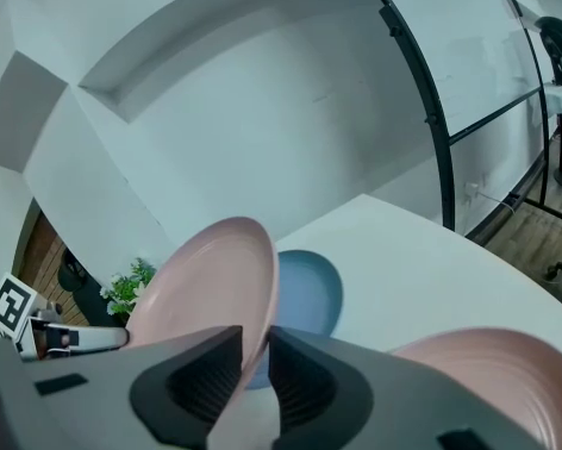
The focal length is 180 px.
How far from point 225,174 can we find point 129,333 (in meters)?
0.524

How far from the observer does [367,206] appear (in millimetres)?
423

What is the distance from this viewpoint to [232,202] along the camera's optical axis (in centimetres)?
61.8

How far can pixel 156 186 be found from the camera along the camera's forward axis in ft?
1.601

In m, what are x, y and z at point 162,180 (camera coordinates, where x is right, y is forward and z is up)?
(-0.399, 0.537, 0.161)

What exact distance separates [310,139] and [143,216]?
0.561m

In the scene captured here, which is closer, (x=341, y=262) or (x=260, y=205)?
(x=341, y=262)

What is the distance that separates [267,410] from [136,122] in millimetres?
808

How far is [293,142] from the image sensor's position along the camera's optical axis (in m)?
0.583

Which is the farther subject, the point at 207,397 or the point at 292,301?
the point at 292,301

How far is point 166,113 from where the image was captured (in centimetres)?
47.9

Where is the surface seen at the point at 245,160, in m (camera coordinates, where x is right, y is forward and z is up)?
(-0.113, 0.578, 0.216)

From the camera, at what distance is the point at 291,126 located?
1.855ft

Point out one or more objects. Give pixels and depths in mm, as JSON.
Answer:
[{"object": "held pink plate", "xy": [207, 287], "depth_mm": 188}, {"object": "blue plate", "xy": [308, 292], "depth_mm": 268}]

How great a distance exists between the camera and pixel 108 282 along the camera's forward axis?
1.479 ft

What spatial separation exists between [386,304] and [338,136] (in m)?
0.568

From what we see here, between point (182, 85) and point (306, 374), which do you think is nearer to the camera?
point (306, 374)

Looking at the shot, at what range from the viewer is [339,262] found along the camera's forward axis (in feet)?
1.021
